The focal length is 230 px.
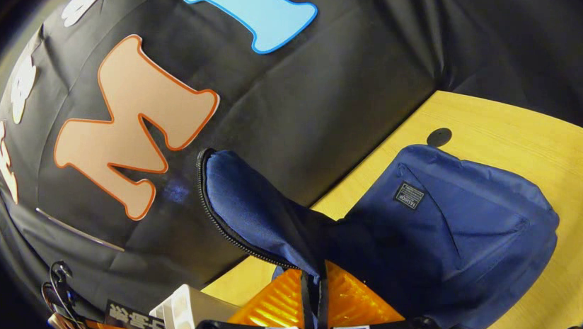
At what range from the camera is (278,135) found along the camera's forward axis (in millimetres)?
448

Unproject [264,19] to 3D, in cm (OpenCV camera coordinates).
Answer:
(-6.2, -31.9, 35.4)

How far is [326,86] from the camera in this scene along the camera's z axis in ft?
1.382

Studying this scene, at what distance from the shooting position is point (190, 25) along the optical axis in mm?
336

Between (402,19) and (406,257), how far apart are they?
520 millimetres

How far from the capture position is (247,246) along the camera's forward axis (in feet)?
0.398

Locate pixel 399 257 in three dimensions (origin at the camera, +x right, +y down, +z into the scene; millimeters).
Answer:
(124, 125, 222)

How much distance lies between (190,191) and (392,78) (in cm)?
52.3

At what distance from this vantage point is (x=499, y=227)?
151 millimetres

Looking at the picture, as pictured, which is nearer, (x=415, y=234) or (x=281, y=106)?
(x=415, y=234)

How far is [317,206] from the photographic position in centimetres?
52.4

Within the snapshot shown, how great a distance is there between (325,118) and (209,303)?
455 millimetres

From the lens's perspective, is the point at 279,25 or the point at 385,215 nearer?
the point at 385,215

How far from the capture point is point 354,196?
45.2 centimetres

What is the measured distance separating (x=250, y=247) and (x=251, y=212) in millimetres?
24

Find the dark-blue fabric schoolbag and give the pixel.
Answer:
(465, 233)

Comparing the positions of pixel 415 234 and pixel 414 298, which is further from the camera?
pixel 415 234

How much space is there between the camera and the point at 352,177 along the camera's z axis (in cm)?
50.0
